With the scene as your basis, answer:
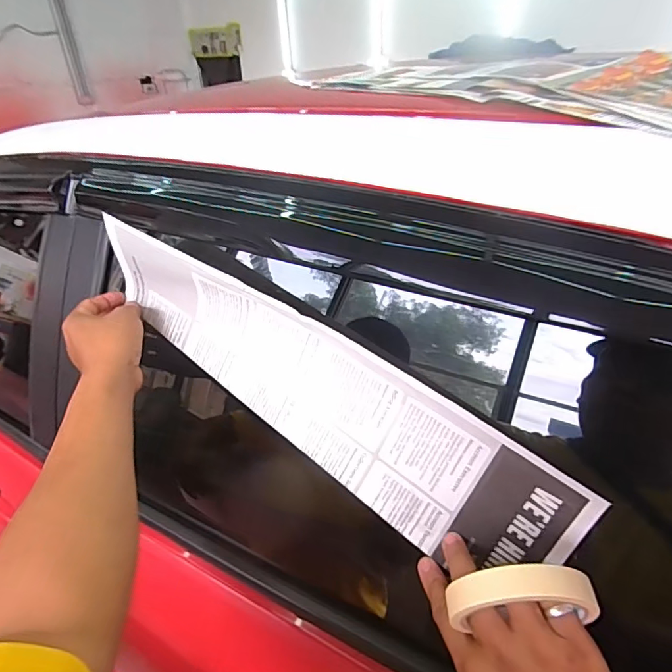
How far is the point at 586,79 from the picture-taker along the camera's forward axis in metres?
0.47

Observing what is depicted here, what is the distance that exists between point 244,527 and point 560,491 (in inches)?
28.71

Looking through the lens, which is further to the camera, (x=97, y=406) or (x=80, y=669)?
(x=97, y=406)

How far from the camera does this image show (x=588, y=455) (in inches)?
25.68

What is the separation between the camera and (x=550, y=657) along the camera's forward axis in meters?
0.30

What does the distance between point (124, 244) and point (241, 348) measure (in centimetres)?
18.0

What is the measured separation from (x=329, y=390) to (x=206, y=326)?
0.541ft

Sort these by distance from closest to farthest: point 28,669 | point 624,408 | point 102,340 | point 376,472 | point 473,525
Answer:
1. point 28,669
2. point 473,525
3. point 376,472
4. point 102,340
5. point 624,408

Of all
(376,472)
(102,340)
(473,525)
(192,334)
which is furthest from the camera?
(192,334)

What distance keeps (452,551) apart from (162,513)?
1.184ft

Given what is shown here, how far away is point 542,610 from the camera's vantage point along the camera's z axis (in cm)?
31.8

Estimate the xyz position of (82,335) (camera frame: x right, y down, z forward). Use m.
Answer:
(-0.262, 0.000, 0.485)

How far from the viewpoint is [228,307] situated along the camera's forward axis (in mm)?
484

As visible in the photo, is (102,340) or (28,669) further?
(102,340)

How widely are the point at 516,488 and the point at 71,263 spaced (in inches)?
24.18

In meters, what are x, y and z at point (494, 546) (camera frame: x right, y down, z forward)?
(0.124, 0.166, 0.369)

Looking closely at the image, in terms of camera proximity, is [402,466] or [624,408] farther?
[624,408]

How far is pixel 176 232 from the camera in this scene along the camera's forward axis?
1.874 ft

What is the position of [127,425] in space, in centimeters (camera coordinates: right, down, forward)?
(-19.9, 8.5, 44.7)

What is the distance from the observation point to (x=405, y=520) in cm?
40.7

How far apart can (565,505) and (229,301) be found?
0.34 metres

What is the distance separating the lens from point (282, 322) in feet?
1.48

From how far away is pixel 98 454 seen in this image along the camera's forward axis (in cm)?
40.0
